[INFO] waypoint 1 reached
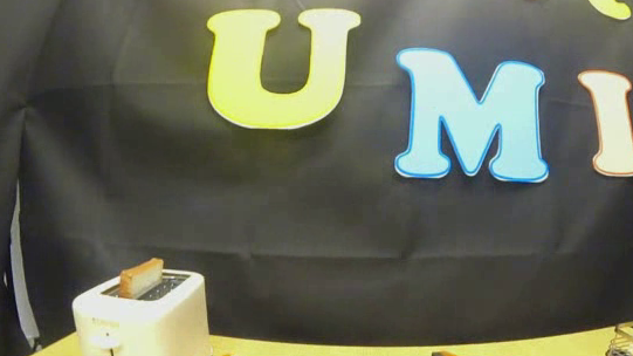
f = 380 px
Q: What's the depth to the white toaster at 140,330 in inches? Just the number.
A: 14.0
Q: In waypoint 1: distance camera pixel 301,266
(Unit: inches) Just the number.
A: 27.5
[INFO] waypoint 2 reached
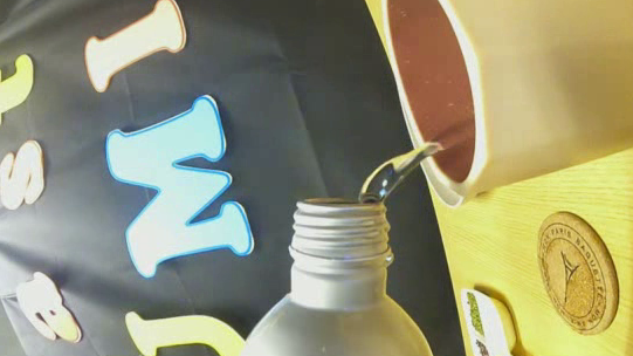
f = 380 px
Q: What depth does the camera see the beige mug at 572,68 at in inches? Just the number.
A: 2.5
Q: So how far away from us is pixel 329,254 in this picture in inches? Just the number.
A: 4.0
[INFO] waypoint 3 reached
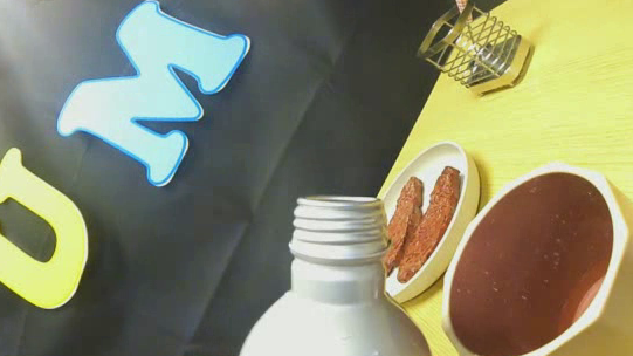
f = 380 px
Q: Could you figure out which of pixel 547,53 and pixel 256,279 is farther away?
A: pixel 256,279
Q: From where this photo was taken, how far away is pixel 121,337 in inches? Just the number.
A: 24.3
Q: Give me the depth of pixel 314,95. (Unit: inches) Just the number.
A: 26.9
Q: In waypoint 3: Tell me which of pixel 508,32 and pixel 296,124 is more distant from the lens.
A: pixel 296,124
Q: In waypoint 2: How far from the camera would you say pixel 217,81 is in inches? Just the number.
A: 28.1
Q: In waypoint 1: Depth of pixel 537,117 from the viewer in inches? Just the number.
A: 27.9
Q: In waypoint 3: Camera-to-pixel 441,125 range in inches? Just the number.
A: 22.1
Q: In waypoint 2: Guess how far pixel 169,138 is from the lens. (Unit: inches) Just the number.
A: 28.6
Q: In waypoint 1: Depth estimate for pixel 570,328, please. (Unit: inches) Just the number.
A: 25.9
